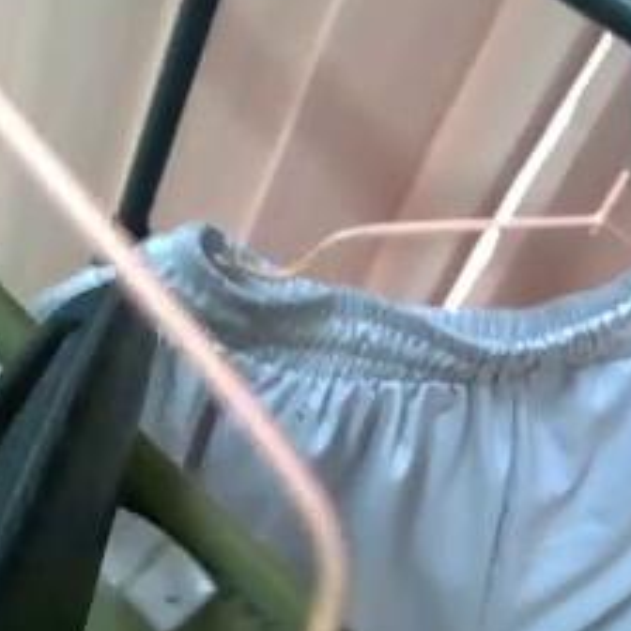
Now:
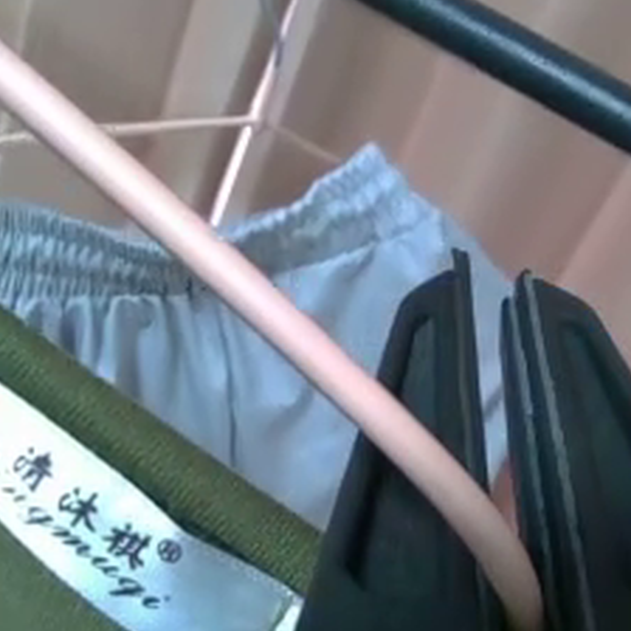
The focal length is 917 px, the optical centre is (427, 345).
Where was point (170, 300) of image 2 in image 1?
[474, 389]
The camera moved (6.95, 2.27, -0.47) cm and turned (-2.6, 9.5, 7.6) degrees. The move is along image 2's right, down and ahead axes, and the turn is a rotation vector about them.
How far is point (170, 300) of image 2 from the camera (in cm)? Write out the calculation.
Same point in image 1: (474, 389)
Lens distortion: small
Corrected for the turn = (474, 389) rotated by (2.6, -9.5, -7.6) degrees = (325, 351)
Shift in x = 325 − 170 = 155 px
Pixels from centre = 325 − 427 = -102 px
Depth = (focal length × move right − pixels from centre × move ahead) ÷ shift = (917 × 6.95 − (-102) × (-0.47)) ÷ 155 = (6373.15 − 47.94) ÷ 155 = 6325.21 ÷ 155 = 40.8 cm
